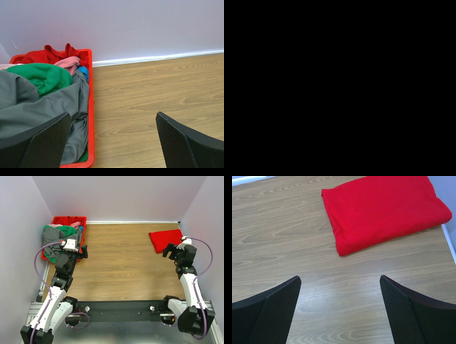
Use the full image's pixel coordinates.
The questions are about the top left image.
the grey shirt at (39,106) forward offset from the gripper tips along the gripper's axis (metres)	0.119
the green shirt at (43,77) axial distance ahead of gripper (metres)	0.193
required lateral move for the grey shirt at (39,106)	left
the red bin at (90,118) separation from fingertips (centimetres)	24.5
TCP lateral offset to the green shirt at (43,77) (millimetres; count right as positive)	-177
